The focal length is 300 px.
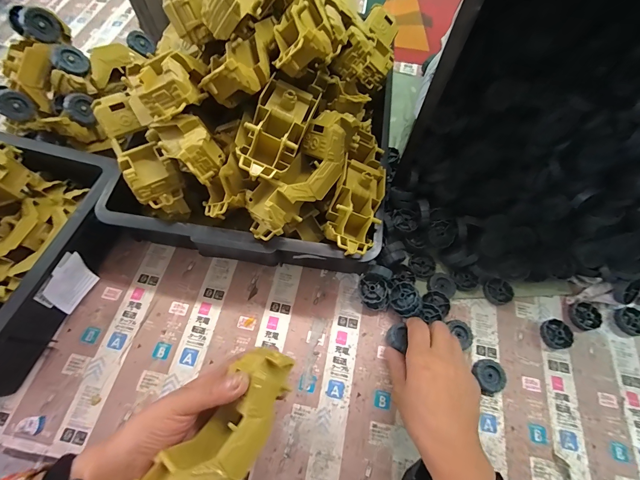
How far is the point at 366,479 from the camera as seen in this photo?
33.6cm

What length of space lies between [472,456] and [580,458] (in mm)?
190

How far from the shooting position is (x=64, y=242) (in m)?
0.338

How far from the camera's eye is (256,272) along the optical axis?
0.436 meters

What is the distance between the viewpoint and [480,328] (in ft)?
1.365

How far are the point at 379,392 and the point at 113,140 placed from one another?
1.483 ft

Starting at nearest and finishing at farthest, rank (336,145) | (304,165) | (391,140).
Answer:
(336,145) → (304,165) → (391,140)

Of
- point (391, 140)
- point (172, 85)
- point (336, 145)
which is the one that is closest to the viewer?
point (172, 85)

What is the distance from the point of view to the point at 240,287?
424 millimetres

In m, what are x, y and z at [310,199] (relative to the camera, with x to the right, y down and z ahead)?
(-0.011, -0.046, 0.338)

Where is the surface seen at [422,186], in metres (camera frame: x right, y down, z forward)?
(0.153, -0.080, 0.444)

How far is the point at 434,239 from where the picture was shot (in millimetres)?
437

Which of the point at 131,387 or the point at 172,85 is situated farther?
the point at 131,387

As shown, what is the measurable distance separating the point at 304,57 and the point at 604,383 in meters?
0.540

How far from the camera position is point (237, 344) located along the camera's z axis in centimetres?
39.3

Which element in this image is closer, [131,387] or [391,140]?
[131,387]

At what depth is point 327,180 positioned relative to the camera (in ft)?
1.121

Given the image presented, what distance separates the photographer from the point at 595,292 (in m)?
0.431

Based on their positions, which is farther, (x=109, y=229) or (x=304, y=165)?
(x=109, y=229)

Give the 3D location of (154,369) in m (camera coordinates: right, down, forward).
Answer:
(-0.208, 0.163, 0.374)

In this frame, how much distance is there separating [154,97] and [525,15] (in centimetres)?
44.0

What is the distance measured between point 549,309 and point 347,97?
1.341ft

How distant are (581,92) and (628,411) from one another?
403mm
